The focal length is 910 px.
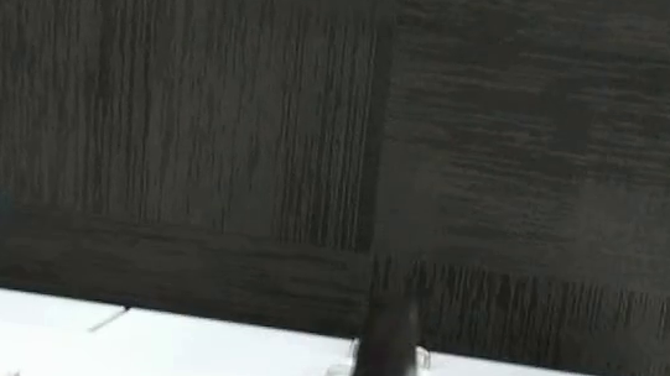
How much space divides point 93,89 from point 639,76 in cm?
83.9

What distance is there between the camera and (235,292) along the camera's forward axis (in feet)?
4.940

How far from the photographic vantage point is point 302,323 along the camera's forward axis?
1.489 metres

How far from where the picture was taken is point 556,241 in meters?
1.378

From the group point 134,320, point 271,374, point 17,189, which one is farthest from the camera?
point 17,189

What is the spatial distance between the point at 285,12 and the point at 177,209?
1.167 feet

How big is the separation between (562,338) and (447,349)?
0.610 feet

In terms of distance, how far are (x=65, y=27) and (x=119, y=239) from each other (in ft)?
1.099

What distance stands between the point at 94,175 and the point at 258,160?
0.864 feet

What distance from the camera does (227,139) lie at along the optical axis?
1470 millimetres

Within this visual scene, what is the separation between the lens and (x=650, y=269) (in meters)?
1.351

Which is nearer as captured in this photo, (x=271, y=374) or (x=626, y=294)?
(x=271, y=374)

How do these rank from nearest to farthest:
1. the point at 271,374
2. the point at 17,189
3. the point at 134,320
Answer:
the point at 271,374, the point at 134,320, the point at 17,189

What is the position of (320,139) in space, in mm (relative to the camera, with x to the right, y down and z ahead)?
(-20, -75, 1438)

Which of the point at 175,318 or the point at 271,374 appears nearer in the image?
the point at 271,374

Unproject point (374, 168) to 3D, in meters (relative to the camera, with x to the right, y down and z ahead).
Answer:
(0.063, -0.030, 1.426)

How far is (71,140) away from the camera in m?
1.525

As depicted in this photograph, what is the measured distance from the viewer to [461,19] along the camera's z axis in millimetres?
1363

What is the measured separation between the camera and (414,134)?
1.404 m

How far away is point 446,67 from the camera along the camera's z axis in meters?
1.378

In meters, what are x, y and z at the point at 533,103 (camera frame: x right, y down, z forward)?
(0.299, -0.130, 1.357)

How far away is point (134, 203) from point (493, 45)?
62.1 cm
